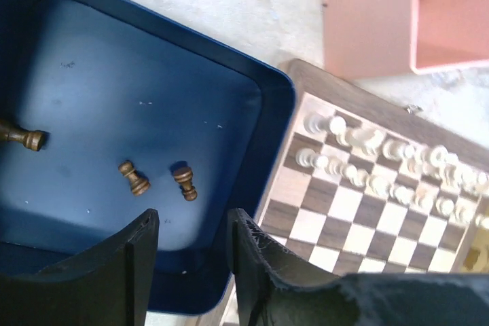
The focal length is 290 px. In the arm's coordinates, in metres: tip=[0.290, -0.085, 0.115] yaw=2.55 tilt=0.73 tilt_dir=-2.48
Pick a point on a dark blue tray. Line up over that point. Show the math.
Dark blue tray: pixel (98, 74)
Spot straight below the gripper: (170, 179)
Gap right in the picture ≈ -0.052 m
Gap up in the picture ≈ 0.082 m
Picture right, in the arm's axes = (cos(yaw), sin(yaw)) = (cos(2.55), sin(2.55)) = (-0.830, 0.558)
Picture up, in the arm's axes = (-sin(yaw), cos(yaw)) = (-0.558, -0.830)
Move = gap right * picture right + gap up * picture up = -0.052 * (-0.830, 0.558) + 0.082 * (-0.558, -0.830) = (-0.003, -0.097) m
New position = tip + move = (0.290, -0.085) + (-0.003, -0.097) = (0.287, -0.182) m
Distance to move = sqrt((-0.003)^2 + (-0.097)^2) = 0.097 m
Lined up before the move (within 0.02 m)? 0.097 >= 0.02, so no
